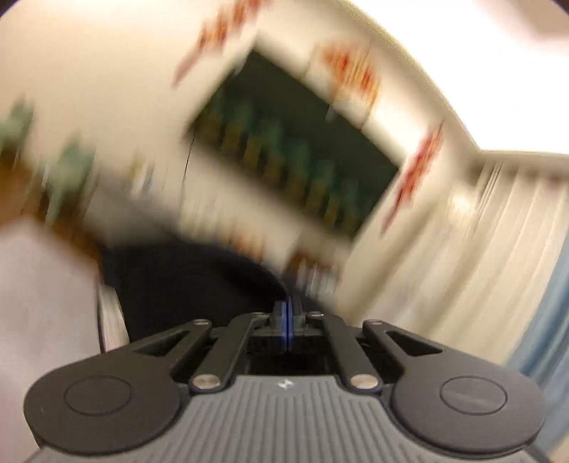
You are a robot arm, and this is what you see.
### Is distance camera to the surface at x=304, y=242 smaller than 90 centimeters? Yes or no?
No.

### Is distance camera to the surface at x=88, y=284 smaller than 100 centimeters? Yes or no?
Yes.

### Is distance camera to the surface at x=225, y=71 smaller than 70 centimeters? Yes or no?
No.

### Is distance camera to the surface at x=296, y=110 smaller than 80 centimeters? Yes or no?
No.

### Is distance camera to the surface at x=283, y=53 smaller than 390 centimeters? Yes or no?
Yes.

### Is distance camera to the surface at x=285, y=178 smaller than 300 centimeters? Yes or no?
Yes.

